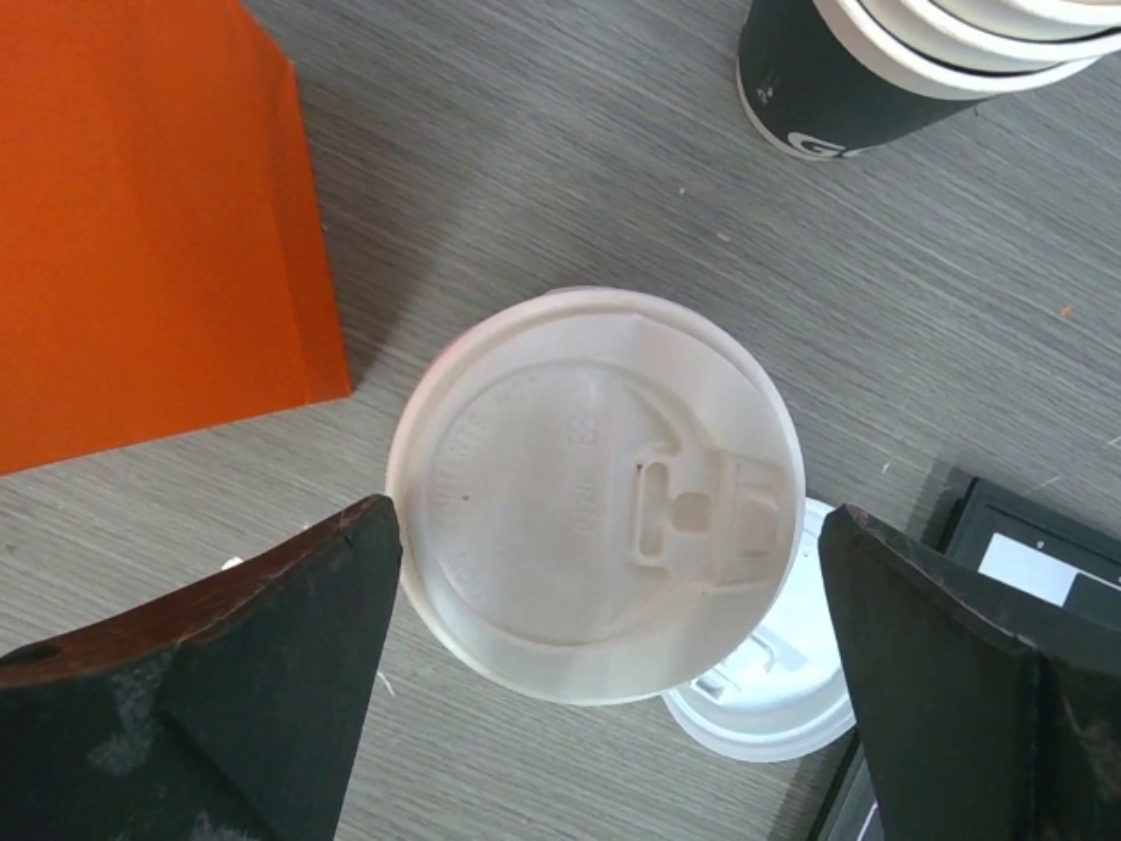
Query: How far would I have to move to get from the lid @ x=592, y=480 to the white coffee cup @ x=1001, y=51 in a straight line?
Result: 12.0 centimetres
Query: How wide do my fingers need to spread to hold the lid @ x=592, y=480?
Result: 8.1 centimetres
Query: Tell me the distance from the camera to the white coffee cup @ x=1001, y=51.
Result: 15.2 centimetres
